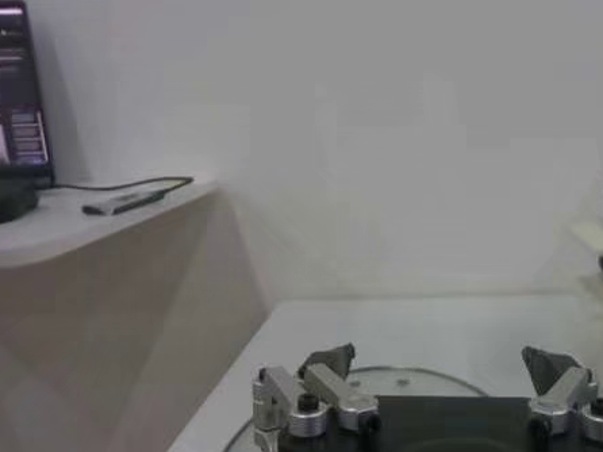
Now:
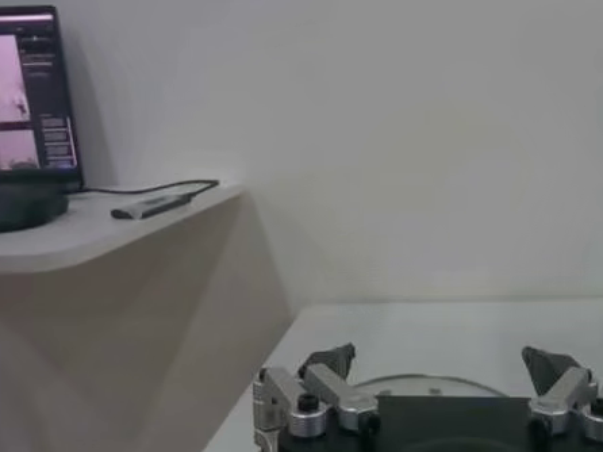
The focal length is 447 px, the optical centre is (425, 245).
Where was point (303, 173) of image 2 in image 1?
[278, 171]
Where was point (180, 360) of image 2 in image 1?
[155, 356]
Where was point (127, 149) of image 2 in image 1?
[100, 146]
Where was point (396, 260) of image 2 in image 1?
[370, 257]
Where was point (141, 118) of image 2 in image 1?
[114, 115]
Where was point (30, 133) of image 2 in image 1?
out of view
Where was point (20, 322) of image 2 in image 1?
out of view
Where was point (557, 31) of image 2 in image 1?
[524, 36]
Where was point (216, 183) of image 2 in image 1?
[191, 180]
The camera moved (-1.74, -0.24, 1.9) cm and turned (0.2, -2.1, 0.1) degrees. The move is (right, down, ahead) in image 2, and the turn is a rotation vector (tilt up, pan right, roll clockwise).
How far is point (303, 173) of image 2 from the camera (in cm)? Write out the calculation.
Same point in image 1: (278, 171)
Lens distortion: small
Corrected for the turn = (278, 171) rotated by (-0.2, 2.1, -0.1) degrees = (296, 174)
Parallax in x = 296 - 303 = -7 px, too small to triangulate
Depth by eye ≈ 68.4 cm
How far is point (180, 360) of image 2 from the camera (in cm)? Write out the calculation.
Same point in image 1: (155, 356)
Lens distortion: small
Corrected for the turn = (155, 356) rotated by (-0.2, 2.1, -0.1) degrees = (177, 356)
Parallax in y = 356 - 360 = -4 px, too small to triangulate
Depth by eye ≈ 78.6 cm
